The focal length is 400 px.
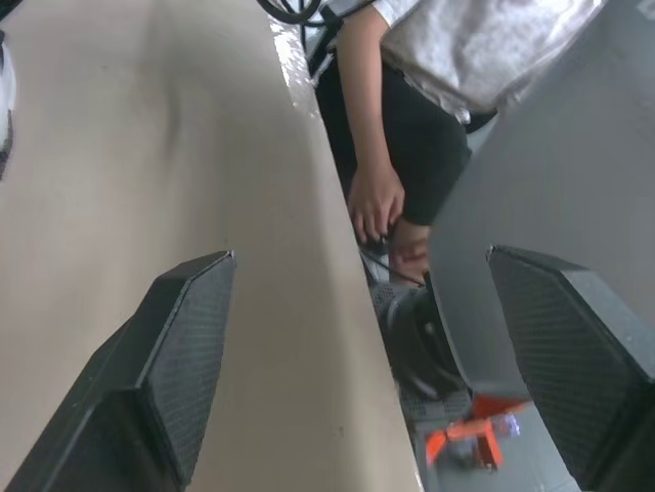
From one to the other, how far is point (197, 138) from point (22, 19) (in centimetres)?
9.5

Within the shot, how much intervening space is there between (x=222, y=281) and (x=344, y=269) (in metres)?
0.140

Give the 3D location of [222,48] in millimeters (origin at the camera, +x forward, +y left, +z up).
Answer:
(273, 73, 132)

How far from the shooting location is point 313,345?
0.616 ft

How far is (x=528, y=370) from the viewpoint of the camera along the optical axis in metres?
0.085

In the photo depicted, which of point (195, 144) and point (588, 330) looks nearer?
point (588, 330)

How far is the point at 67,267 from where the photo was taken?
5.79 inches

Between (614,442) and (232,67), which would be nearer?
(614,442)

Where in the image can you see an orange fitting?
(486, 445)

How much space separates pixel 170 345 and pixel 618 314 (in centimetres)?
7.2

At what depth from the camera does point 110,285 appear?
152 millimetres

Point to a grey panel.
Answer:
[552,174]

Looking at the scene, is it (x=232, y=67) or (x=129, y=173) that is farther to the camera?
(x=232, y=67)

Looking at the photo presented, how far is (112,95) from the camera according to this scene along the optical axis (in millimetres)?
199

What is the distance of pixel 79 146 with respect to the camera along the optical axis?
17.6 cm

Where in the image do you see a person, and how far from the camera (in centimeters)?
[451, 63], 83.4 centimeters

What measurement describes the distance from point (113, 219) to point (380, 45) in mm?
781

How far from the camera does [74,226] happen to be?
0.156 meters

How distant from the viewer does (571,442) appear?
2.79 inches

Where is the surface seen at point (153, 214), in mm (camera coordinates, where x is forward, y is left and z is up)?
(178, 78, 13)
